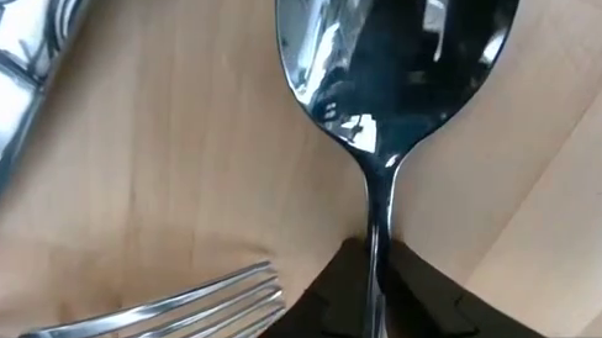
- If a depth image from this camera shows near things brighter, would the fork @ 142,313 appear brighter than the spoon @ 392,49?
1. no 2. yes
- 1
- Would `dist(the fork @ 142,313) > dist(the knife @ 16,36)` evaluate to true, with dist measured from the camera?
1. no 2. yes
- 2
- On a round trip from its current spot to the knife @ 16,36 and back, does the gripper's return leg head left in the camera view?
1. no 2. yes
- 1
- Which side of the image, left or right, is farther from the knife @ 16,36?
1. right 2. left
- 1
- If the image were rotated by two quarter turns, would the spoon @ 392,49 sit on the right or left?
1. left 2. right
- 1
- In the horizontal range covered by the spoon @ 392,49 and the fork @ 142,313, is the spoon @ 392,49 at the right or left end?
1. left 2. right
- 2
